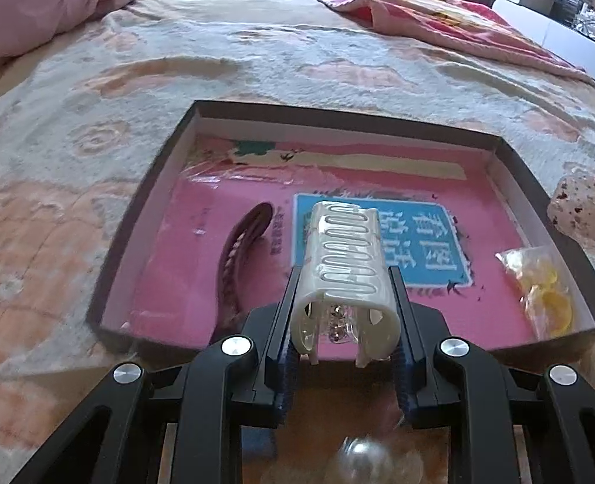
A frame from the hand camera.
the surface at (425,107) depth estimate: 42.8 cm.
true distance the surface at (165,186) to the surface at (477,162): 28.8 cm.
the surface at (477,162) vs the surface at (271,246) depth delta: 8.7 cm.
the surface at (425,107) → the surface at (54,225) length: 43.8 cm.
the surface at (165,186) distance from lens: 24.9 cm.
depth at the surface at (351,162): 31.1 cm.
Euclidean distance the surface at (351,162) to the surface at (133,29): 54.5 cm.
